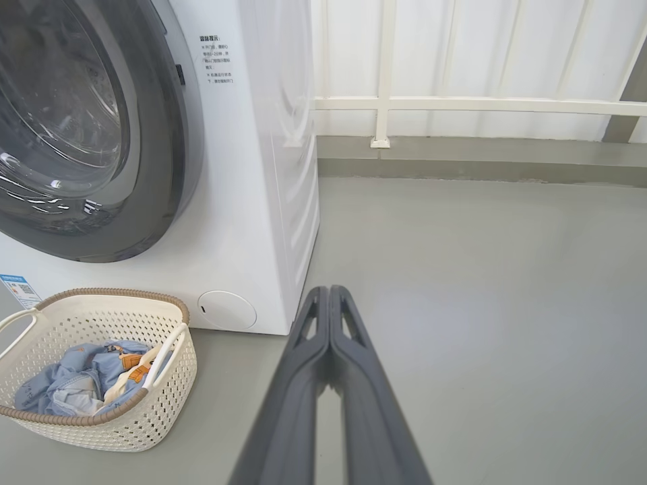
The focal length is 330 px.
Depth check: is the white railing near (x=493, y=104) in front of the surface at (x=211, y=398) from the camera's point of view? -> no
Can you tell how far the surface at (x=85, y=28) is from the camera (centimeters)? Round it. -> 31 cm.
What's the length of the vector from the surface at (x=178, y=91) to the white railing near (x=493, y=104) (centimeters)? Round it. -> The distance is about 108 cm.
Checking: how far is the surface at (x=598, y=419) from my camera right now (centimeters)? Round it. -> That's 48 cm.
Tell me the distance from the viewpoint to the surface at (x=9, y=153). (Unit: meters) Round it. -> The surface at (x=9, y=153) sits about 0.47 m away.
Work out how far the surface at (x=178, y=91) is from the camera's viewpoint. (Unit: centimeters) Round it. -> The surface at (x=178, y=91) sits about 33 cm away.
